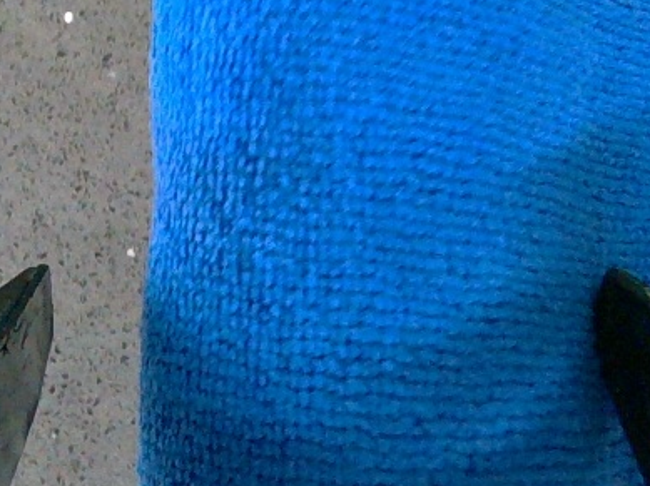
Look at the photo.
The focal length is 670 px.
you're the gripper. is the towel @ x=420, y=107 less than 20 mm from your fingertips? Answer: nope
